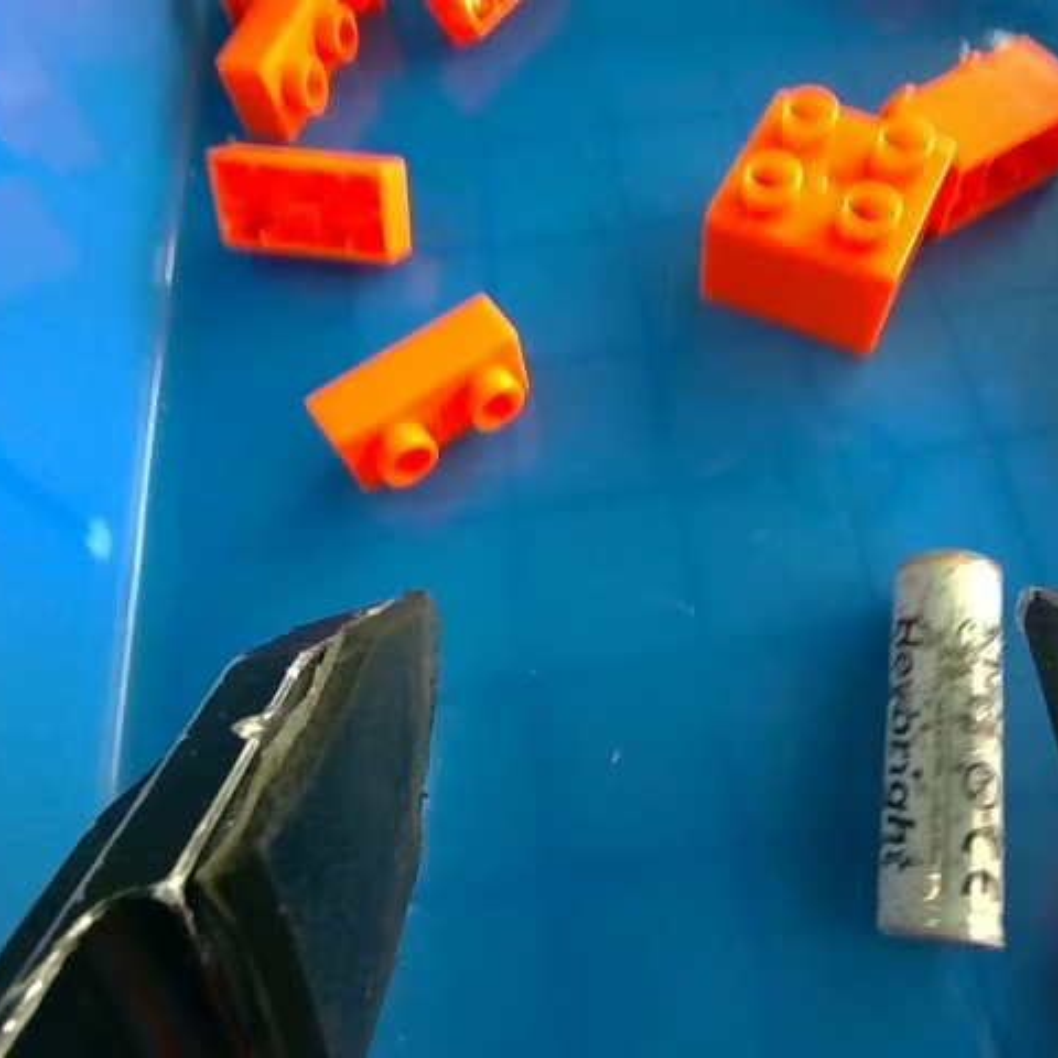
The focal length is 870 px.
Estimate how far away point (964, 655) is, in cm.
11.1
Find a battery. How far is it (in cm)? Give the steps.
Pixel: (942, 792)
Endpoints: (939, 938), (949, 553)
Apparent size = sqrt((949 - 939)**2 + (938 - 553)**2) = 385 px
True size ~ 4.8 cm
Depth = focal length * true size / apparent size = 870 * 4.8 / 385 = 10.8 cm
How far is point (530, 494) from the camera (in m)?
0.134
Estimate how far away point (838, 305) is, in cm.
13.7
